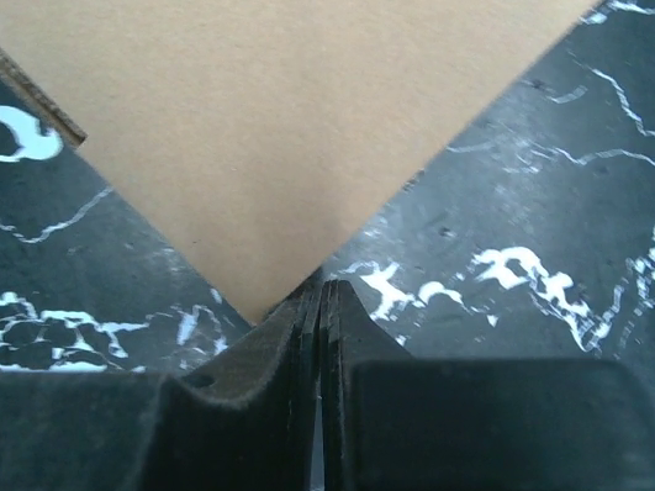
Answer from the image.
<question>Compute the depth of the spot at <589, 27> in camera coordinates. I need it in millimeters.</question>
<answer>It's roughly 182 millimeters from the lens.</answer>
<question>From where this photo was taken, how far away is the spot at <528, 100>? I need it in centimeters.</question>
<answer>Looks like 18.4 centimeters.</answer>
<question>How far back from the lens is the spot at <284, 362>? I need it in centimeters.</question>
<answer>The depth is 8.8 centimeters.</answer>
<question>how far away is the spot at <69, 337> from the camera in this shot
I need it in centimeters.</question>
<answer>Approximately 18.4 centimeters.</answer>
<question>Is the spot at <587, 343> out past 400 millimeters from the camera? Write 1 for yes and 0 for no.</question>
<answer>0</answer>
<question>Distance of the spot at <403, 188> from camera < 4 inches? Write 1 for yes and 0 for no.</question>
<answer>0</answer>
